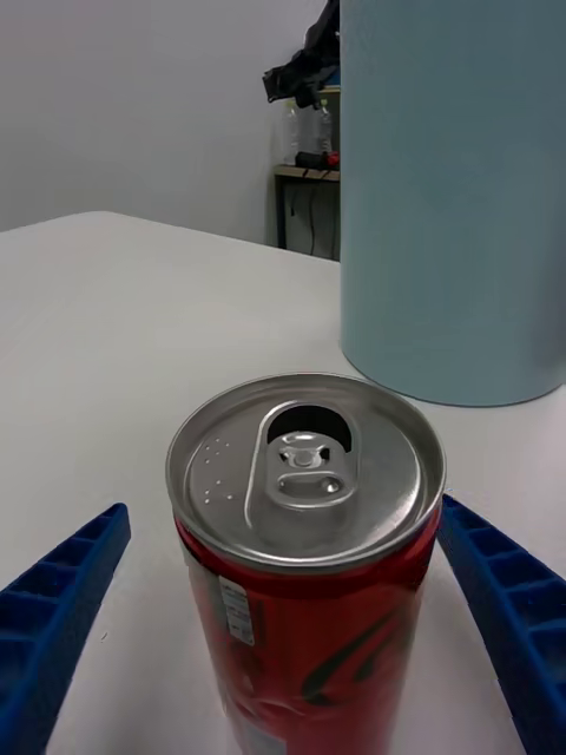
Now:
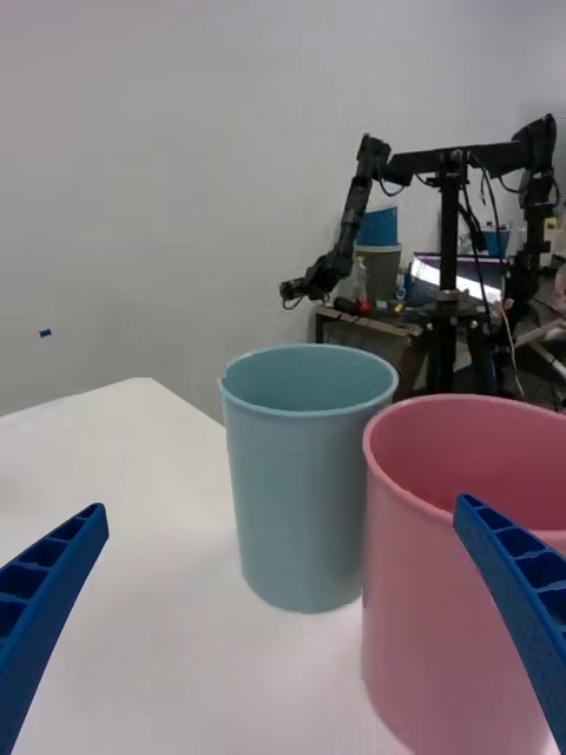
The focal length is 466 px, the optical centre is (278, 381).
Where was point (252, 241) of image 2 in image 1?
[194, 75]
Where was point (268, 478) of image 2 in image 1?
[499, 90]
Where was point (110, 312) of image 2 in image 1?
[25, 168]
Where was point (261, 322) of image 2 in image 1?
[215, 186]
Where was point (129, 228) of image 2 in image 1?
[29, 41]
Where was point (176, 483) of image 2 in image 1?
[194, 295]
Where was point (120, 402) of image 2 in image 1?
[72, 235]
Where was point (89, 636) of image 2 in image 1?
[132, 499]
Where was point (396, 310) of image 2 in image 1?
hidden
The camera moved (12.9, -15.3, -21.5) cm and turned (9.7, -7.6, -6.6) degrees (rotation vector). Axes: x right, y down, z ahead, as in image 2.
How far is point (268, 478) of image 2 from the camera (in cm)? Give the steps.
In image 1: (499, 90)
Lens distortion: too large to triangulate
Depth by eye ≈ 39.4 cm
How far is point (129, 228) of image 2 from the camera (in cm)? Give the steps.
In image 1: (29, 41)
Lens distortion: too large to triangulate
Depth by eye ≈ 142.7 cm
